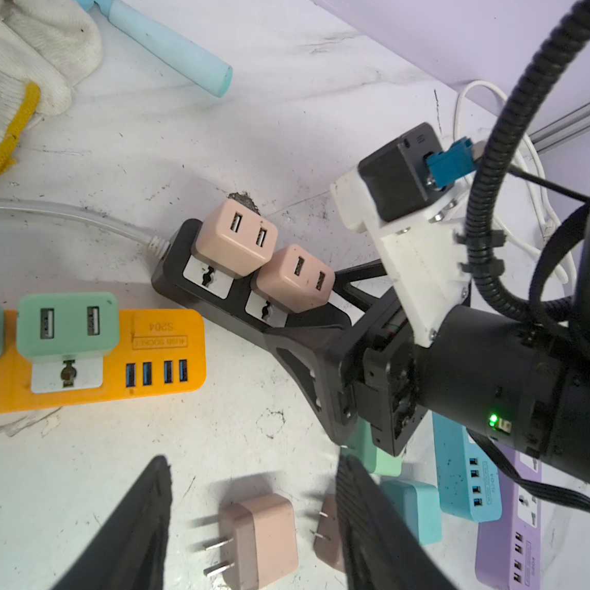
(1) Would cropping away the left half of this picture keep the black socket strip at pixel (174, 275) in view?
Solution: No
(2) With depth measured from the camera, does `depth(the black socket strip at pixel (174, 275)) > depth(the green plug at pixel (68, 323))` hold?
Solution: Yes
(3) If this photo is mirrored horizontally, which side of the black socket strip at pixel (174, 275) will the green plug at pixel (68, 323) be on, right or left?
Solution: Right
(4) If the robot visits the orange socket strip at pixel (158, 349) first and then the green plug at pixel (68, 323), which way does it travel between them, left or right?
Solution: Left
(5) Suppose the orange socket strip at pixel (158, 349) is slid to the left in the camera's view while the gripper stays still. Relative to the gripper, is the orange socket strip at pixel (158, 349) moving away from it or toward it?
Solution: Away from it
